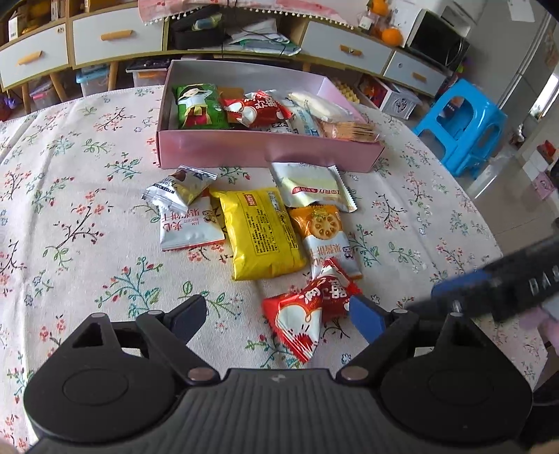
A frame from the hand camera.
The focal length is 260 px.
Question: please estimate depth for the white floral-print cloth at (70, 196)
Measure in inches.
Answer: 7.3 inches

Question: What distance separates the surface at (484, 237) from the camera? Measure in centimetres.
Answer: 31.5 centimetres

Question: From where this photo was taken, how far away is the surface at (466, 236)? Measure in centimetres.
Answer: 30.4 centimetres

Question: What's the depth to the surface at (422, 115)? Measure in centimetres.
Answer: 133.9 centimetres

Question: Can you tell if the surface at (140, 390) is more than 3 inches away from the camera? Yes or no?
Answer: no

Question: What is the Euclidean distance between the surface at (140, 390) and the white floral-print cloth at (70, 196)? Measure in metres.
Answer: 0.225 metres

